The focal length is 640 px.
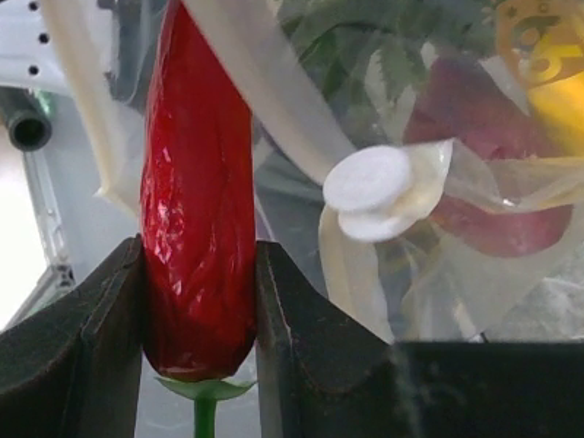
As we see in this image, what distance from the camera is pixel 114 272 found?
0.376 feet

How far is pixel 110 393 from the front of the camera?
9.1 cm

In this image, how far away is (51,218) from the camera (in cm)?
82.7

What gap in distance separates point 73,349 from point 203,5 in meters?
0.071

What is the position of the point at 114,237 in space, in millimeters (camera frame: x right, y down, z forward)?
(-198, 20, 691)

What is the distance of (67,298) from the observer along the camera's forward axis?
100 millimetres

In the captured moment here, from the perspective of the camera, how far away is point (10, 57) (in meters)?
0.322

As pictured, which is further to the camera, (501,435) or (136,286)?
(136,286)

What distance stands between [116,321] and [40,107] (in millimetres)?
790

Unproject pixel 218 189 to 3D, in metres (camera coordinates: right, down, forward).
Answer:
(-0.015, -0.006, 0.127)

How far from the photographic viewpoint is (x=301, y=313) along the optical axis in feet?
0.316

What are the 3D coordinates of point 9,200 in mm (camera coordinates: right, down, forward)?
(-1276, -80, 2747)

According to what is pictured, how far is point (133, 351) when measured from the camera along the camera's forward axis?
11.5 cm

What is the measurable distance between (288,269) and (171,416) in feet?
1.800

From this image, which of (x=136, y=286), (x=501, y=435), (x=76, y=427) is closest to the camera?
(x=501, y=435)

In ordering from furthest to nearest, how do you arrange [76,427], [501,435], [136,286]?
[136,286]
[76,427]
[501,435]

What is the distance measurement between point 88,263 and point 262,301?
0.683m

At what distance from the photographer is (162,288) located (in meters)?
0.124

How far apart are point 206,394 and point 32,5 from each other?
276 mm

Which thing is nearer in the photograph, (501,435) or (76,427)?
(501,435)

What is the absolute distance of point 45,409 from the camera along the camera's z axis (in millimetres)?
60
